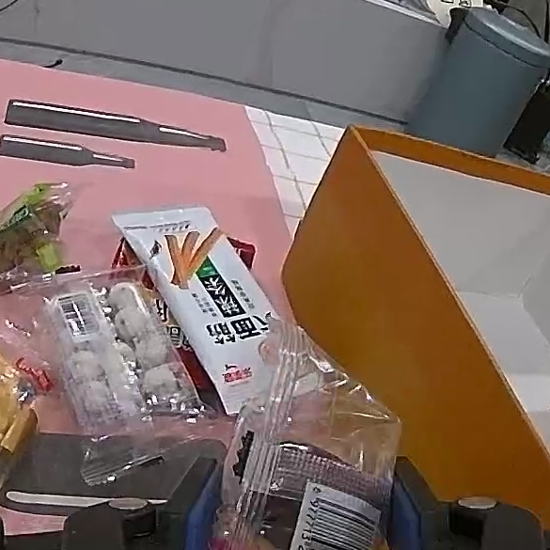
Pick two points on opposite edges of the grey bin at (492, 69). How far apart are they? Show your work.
True span ≈ 22.9 cm
Edge pixels: (440, 64), (522, 109)
Apparent span = √((522 − 440)² + (109 − 64)²) = 94 px
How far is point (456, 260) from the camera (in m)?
0.494
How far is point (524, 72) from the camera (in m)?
1.549
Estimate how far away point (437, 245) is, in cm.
47.6
